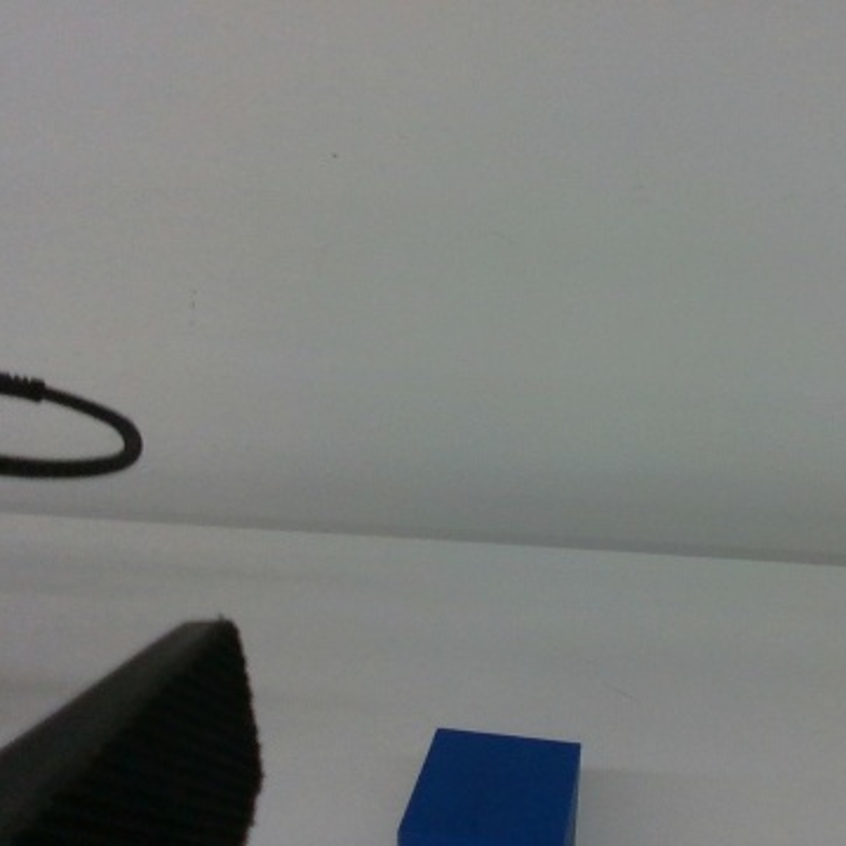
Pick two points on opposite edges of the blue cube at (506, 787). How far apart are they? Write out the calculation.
Actual span ≈ 5.6 cm
Opposite edges: (414, 787), (576, 787)
Span in pixels = 576 - 414 = 162 px
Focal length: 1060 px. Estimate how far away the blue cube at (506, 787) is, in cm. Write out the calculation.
Distance = focal length · actual span / span in pixels = 1060 · 5.6 / 162 = 36.6 cm
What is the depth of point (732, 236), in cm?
59.1
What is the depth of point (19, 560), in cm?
55.6
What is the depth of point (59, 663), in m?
0.473
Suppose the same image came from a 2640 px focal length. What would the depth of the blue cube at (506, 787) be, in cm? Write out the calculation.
Distance = focal length · actual span / span in pixels = 2640 · 5.6 / 162 = 91.3 cm
